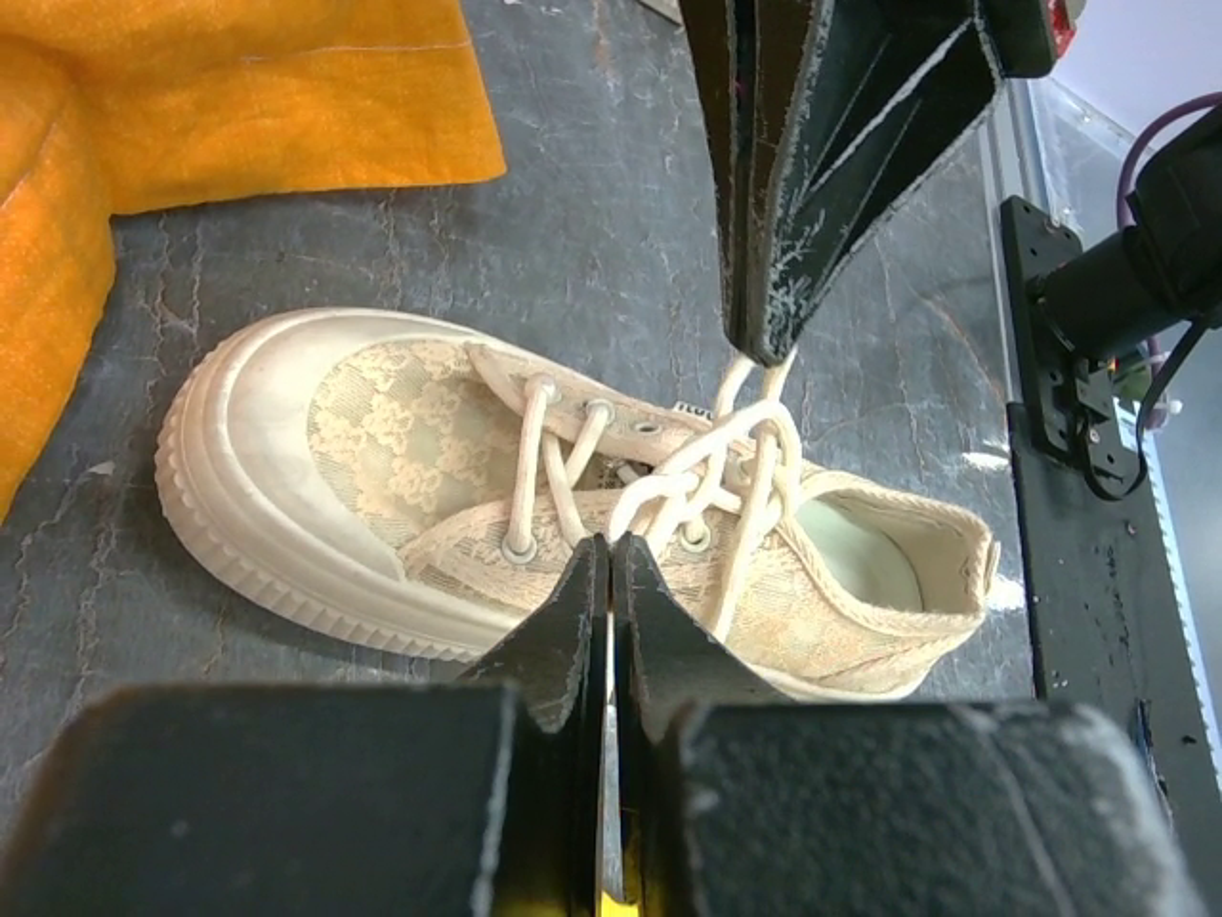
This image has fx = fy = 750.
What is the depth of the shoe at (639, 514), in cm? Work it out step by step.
Real span ≈ 23.4 cm
Edge pixels: (159, 450), (996, 563)
Span in the image = √((996 - 159)² + (563 - 450)²) = 845 px
Depth = focal length · real span / span in the image = 750 · 23.4 / 845 = 20.8 cm
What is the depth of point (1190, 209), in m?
0.364
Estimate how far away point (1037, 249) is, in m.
0.487
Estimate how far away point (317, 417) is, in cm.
18.7
